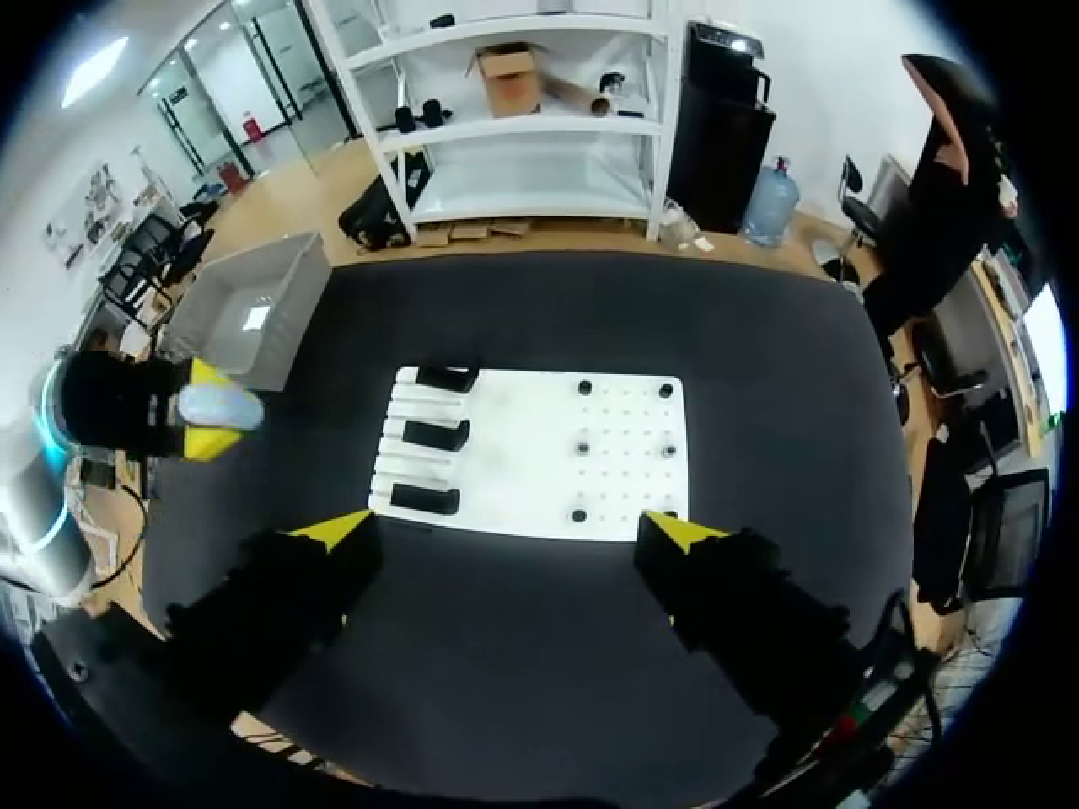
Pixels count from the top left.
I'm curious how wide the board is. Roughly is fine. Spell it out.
sixteen centimetres
